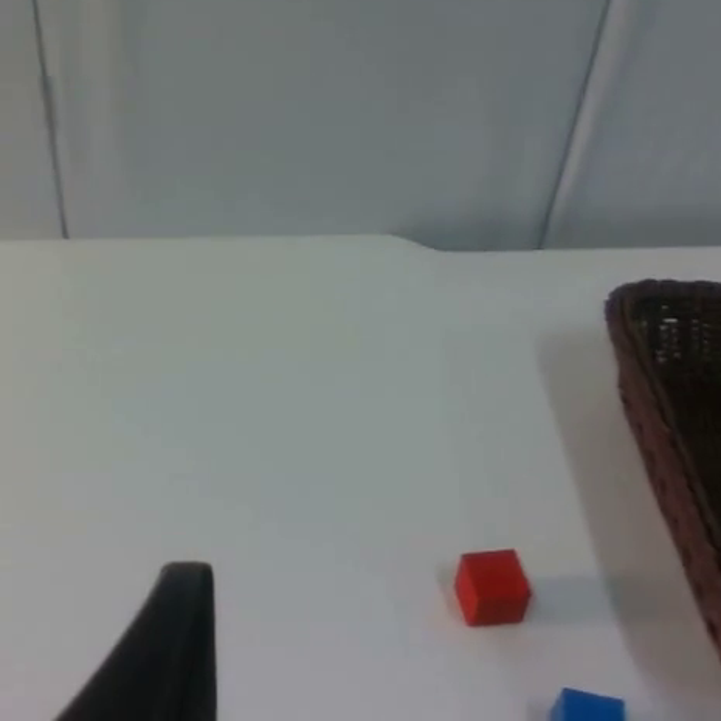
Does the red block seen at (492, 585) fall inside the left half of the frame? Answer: no
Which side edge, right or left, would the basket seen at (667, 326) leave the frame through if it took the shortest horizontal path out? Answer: right
